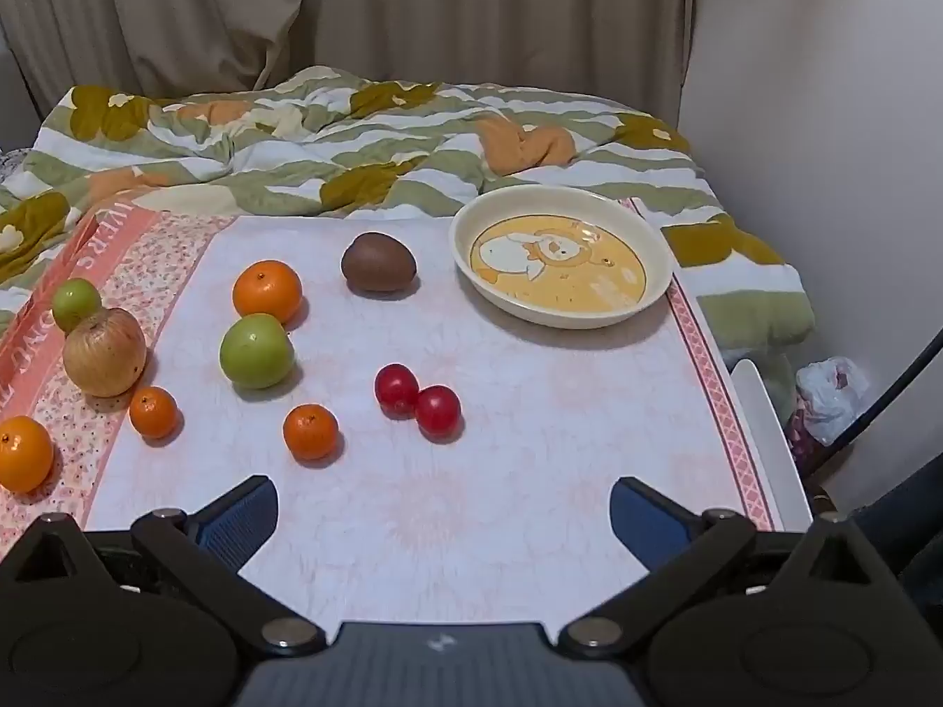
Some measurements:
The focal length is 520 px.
Q1. Drag the brownish apple @ <103, 353> horizontally toward the nearest side edge of the frame. Which of its sides is at the front, right or left?
(A) left
(B) right
A1. (A)

Q2. Once the picture is given a quarter turn to the left, is the green apple @ <257, 351> positioned higher or lower than the brownish apple @ <103, 353>?
(A) higher
(B) lower
A2. (A)

Q3. Moving rightward in the image from the smaller green fruit @ <75, 304>, is the gripper heading away from or toward the kiwi?
(A) away from
(B) toward
A3. (B)

Q4. If the camera were centred on the kiwi and should pan to centre the smaller green fruit @ <75, 304>, which pan direction would be an error, right or left?
(A) right
(B) left
A4. (A)

